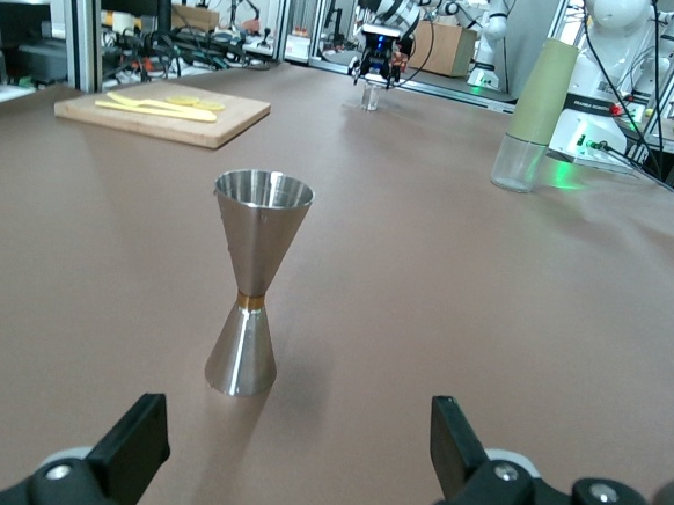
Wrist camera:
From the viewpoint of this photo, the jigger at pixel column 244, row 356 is 24.7 centimeters away.
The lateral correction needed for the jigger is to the left.
